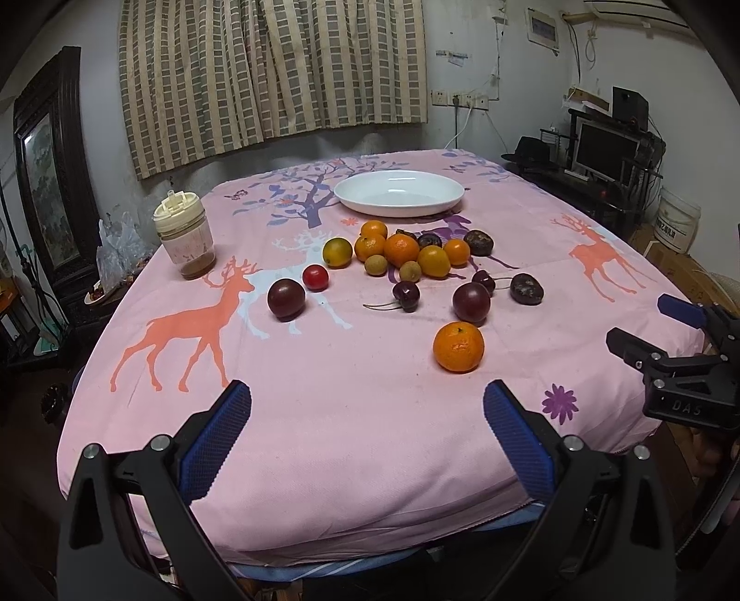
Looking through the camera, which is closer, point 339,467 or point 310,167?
point 339,467

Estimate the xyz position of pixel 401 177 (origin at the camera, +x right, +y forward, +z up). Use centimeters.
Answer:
(8.2, 61.1, 29.3)

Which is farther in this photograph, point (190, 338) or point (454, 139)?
point (454, 139)

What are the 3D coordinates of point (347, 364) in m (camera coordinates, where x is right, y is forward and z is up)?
(-0.016, 0.247, -0.052)

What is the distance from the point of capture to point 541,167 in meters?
1.101

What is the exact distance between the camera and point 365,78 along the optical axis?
0.985m

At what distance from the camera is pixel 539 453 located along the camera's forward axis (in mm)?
62

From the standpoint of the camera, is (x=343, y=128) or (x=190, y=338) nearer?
(x=190, y=338)

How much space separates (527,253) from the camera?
0.370 m

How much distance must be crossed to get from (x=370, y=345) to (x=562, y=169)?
1.500m

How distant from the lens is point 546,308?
275 mm

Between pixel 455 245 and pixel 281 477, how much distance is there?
316 millimetres

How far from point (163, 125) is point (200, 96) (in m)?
0.213

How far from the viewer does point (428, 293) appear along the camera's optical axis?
1.037 feet

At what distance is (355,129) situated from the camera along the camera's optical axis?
1176 millimetres

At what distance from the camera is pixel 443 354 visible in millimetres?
223

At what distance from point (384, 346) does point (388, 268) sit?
13.2 centimetres
